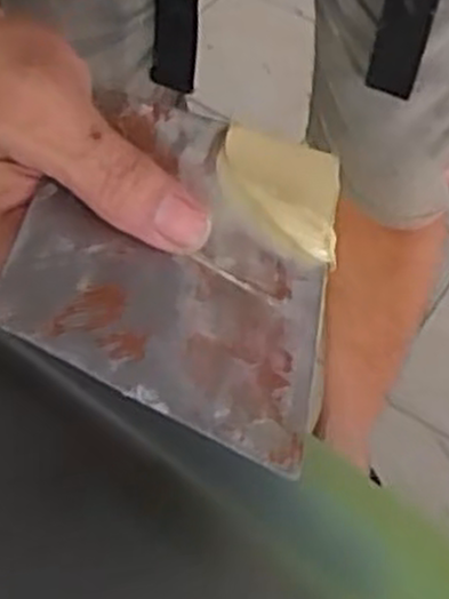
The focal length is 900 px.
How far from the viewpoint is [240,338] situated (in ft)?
0.909

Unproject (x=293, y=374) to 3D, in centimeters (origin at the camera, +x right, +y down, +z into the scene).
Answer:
(2.1, 2.3, 27.6)

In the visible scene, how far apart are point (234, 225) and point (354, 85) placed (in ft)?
1.140

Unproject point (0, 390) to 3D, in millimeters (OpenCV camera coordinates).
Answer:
(-92, 37, 368)

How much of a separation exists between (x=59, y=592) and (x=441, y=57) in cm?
40.2

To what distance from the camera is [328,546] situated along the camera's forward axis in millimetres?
296

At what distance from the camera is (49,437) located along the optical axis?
0.373m

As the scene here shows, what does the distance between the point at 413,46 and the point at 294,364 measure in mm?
350

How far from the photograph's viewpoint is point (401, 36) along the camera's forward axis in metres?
0.563

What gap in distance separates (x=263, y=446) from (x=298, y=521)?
0.054m

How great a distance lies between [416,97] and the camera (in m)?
0.595

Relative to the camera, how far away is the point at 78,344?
0.838 ft

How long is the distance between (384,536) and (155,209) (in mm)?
133

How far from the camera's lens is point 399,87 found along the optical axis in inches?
23.23

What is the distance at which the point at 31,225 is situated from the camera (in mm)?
275

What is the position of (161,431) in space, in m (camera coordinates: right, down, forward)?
(-0.022, 0.046, 0.311)

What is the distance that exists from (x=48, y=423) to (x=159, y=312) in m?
0.124

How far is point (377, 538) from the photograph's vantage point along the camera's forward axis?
30.0 centimetres
